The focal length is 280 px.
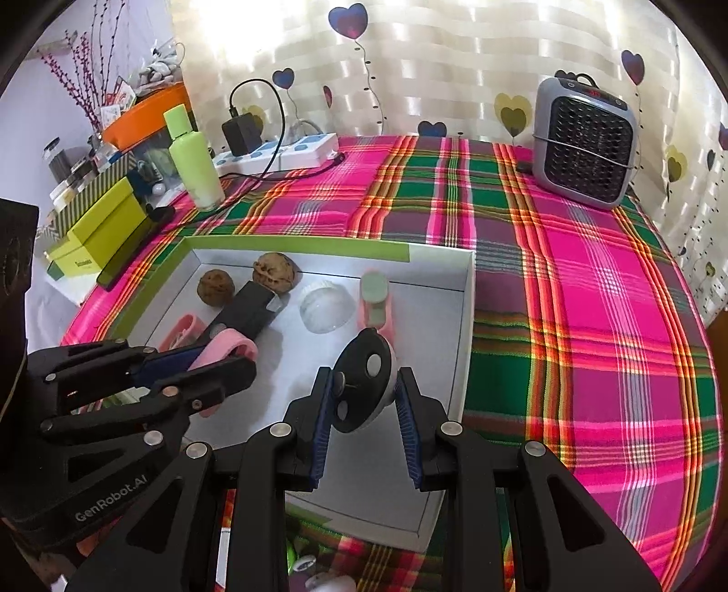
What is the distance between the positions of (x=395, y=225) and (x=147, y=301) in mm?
219

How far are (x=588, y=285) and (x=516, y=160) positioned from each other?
0.221 m

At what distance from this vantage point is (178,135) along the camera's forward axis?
0.238 metres

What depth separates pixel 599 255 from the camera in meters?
0.173

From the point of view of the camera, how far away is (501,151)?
31.0 cm

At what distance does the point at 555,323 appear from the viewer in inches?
5.73

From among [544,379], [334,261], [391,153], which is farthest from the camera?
[391,153]

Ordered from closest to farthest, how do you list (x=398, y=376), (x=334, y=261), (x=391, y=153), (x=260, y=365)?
(x=398, y=376) < (x=260, y=365) < (x=334, y=261) < (x=391, y=153)

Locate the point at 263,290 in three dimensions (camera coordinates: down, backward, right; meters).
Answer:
(-0.010, -0.169, -0.062)

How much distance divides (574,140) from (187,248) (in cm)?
38.4

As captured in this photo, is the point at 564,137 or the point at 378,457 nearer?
the point at 378,457

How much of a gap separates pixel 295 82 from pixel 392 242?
0.456 metres

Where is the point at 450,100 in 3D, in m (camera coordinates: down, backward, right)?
(-0.316, -0.331, 0.136)

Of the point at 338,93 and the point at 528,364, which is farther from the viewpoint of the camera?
the point at 338,93

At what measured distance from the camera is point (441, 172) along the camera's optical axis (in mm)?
282

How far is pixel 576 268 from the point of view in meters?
0.169

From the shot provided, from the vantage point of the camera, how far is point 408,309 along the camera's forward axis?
169 mm

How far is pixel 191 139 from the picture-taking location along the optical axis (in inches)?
9.80

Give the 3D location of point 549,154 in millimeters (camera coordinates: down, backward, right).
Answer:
(-150, -202, 187)

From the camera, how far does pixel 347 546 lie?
0.305 feet

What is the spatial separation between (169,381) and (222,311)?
7.5 cm

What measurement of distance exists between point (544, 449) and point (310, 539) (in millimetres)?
110

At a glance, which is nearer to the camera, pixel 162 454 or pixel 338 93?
pixel 162 454
